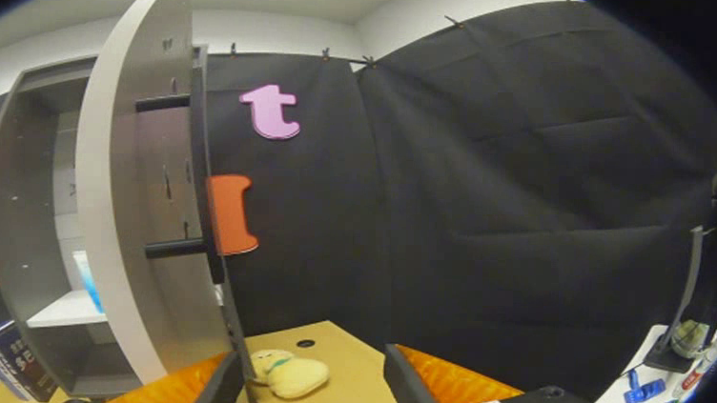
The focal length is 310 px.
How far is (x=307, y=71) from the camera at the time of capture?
129.5 centimetres

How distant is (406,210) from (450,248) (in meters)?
0.26

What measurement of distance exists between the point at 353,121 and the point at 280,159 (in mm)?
404

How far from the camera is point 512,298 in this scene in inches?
38.51

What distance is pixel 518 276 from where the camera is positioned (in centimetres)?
97.3

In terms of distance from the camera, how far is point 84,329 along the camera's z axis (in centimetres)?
52.8

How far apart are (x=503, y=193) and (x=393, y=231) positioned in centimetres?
51.5

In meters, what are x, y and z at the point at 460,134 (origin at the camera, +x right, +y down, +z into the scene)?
(0.400, -0.306, 1.160)

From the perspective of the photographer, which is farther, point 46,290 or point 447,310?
point 447,310

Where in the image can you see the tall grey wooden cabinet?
(23, 209)

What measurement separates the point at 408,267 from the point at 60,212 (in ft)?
4.15

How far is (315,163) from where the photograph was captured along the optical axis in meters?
1.24

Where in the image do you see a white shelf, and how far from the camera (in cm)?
(67, 311), 37.9 cm

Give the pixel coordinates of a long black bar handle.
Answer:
[198, 171]

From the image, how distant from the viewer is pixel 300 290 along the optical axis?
3.731 feet

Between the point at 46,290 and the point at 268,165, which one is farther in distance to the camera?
the point at 268,165

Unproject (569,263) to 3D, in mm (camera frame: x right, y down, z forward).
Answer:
(715, 192, 851)

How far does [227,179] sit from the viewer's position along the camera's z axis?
40.23 inches

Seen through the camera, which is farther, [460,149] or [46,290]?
[460,149]

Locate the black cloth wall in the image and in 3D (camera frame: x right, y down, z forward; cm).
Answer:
(500, 209), at (50.7, 1.3, 104.1)

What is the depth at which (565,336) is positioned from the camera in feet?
2.66

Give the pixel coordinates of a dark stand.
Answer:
[680, 313]
